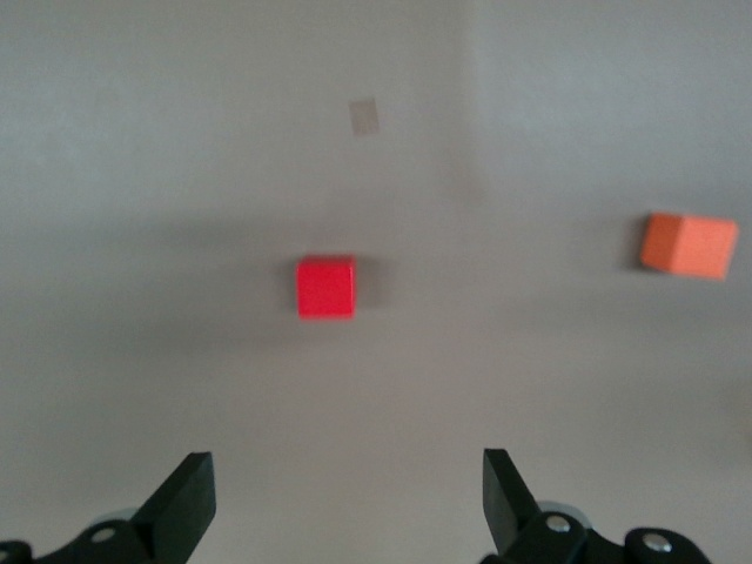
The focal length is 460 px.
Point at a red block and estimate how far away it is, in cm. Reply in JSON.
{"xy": [324, 276], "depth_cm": 39.5}
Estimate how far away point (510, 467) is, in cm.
13.5
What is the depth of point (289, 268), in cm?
43.7
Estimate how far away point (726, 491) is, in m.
0.515
